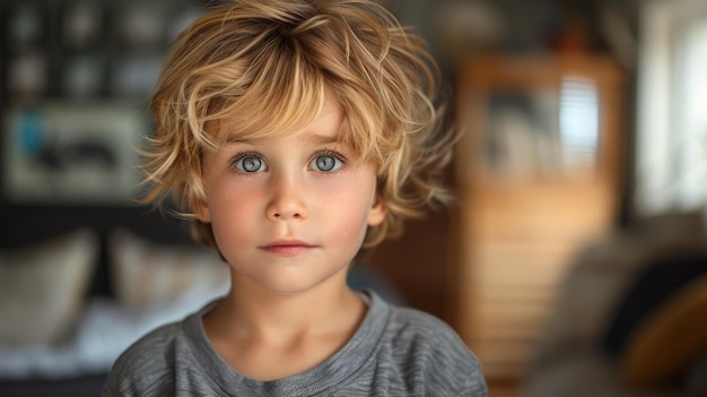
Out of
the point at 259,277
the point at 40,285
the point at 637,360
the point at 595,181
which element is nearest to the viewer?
the point at 259,277

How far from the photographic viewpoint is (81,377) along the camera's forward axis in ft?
7.84

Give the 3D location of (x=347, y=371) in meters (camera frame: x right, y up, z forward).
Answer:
(-0.01, -0.16, 0.85)

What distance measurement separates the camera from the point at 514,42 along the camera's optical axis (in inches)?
209

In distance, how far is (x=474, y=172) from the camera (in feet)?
15.4

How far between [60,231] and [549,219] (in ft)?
7.86

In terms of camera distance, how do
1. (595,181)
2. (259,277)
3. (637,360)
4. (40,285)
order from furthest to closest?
1. (595,181)
2. (40,285)
3. (637,360)
4. (259,277)

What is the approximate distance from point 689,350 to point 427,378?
1.47m

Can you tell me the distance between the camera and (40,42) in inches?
189

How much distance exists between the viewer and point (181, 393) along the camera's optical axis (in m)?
0.83

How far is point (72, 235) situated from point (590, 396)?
171 cm

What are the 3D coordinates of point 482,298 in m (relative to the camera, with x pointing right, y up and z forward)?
(0.65, -0.50, 4.68)

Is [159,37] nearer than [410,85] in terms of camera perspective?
No

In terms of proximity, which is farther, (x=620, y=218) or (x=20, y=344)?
(x=620, y=218)

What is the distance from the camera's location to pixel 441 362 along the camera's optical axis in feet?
2.91

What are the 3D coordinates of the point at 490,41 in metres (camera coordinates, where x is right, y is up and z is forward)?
(0.78, 0.89, 5.26)

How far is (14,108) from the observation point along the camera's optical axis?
15.5 ft

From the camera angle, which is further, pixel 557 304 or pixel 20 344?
pixel 557 304

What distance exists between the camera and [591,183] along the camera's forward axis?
467cm

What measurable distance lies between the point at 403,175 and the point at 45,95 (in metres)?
4.19

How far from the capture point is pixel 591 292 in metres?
3.06

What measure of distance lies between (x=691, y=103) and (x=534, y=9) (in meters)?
1.37

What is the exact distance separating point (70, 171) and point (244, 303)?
4068 millimetres
